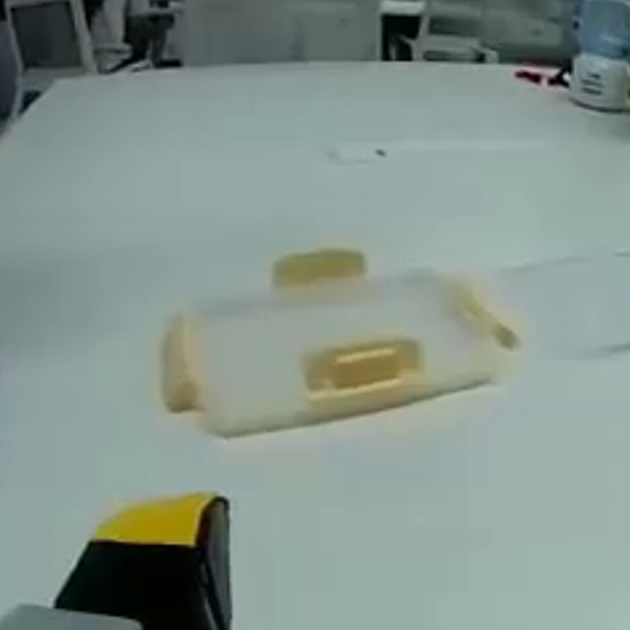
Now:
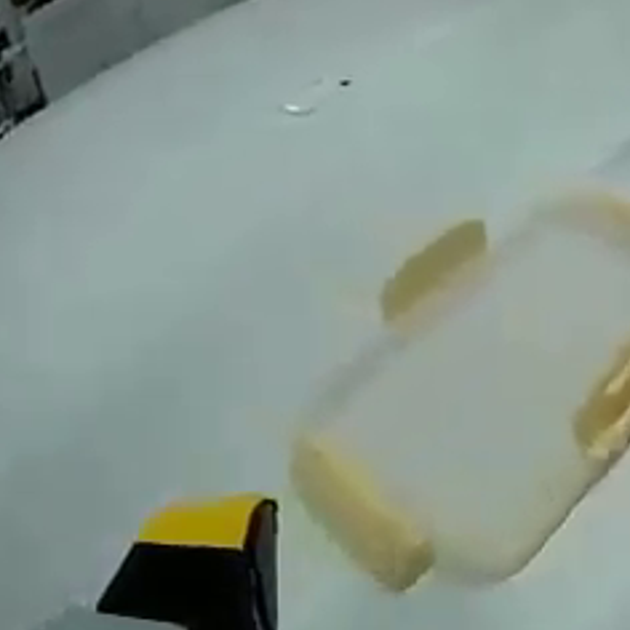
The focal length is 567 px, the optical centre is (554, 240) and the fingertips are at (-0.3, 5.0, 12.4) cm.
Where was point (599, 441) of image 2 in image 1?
[321, 393]
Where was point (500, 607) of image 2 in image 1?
[208, 447]
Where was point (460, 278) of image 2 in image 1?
[335, 286]
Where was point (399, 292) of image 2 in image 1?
[285, 272]
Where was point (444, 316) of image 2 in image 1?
[311, 304]
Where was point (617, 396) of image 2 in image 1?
[343, 367]
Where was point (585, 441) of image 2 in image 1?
[310, 386]
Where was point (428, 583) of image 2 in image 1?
[187, 416]
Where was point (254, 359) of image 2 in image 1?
[191, 276]
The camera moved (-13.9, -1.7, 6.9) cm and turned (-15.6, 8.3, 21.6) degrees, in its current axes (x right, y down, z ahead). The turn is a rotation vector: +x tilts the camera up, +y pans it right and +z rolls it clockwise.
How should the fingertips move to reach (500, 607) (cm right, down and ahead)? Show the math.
Same point in image 1: (208, 447)
Lens distortion: too large to triangulate
Depth ≈ 15.0 cm
Right of the camera ≈ -1.7 cm
Down from the camera ≈ 11.5 cm
From the fingertips = (right, down, depth) - fingertips = (-1.7, 11.5, 15.0) - (-0.3, 5.0, 12.4) = (-1.4, 6.5, 2.6) cm
Between the fingers? no
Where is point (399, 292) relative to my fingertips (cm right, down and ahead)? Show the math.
Same point in image 1: (285, 272)
Lens distortion: too large to triangulate
Depth ≈ 22.2 cm
Right of the camera ≈ -6.3 cm
Down from the camera ≈ 2.1 cm
From the fingertips = (right, down, depth) - fingertips = (-6.3, 2.1, 22.2) - (-0.3, 5.0, 12.4) = (-6.0, -2.9, 9.8) cm
Between the fingers? no
